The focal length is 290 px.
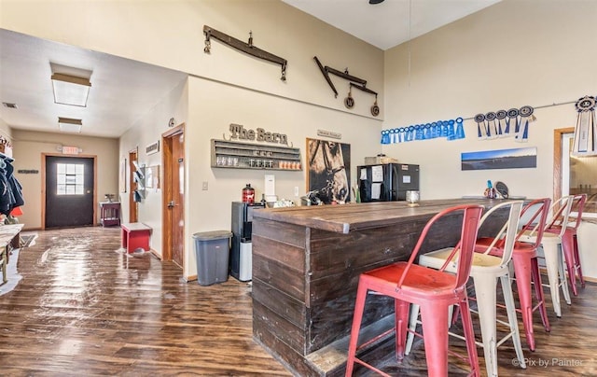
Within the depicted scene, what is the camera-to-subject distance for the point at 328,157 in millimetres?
4949

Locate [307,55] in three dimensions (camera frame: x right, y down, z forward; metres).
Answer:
(0.14, -2.11, 4.64)

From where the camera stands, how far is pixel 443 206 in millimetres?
2338

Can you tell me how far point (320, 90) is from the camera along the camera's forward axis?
4.82 metres

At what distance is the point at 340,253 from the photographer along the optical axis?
5.84ft

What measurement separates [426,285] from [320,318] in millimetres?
676

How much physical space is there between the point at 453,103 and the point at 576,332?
3.59 meters

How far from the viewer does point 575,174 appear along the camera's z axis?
373 centimetres

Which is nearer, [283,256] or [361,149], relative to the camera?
[283,256]

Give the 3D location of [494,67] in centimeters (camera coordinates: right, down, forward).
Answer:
(293, -180, 436)

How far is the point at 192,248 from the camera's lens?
3.60 m

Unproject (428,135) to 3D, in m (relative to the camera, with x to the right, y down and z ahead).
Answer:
(2.28, -0.92, 5.13)

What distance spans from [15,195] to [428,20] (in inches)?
254

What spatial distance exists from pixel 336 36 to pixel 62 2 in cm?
376

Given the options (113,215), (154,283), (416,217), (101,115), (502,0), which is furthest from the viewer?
(113,215)

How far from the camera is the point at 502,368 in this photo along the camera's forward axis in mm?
1870

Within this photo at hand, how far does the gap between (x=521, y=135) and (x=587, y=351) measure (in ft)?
9.85

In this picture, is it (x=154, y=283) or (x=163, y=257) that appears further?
(x=163, y=257)

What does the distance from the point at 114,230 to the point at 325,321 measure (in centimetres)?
725

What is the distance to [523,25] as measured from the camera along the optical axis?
408 centimetres

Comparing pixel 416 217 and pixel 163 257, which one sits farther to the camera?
pixel 163 257

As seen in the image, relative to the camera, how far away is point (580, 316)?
8.45 ft

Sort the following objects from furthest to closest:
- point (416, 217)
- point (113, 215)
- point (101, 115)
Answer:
point (113, 215) → point (101, 115) → point (416, 217)
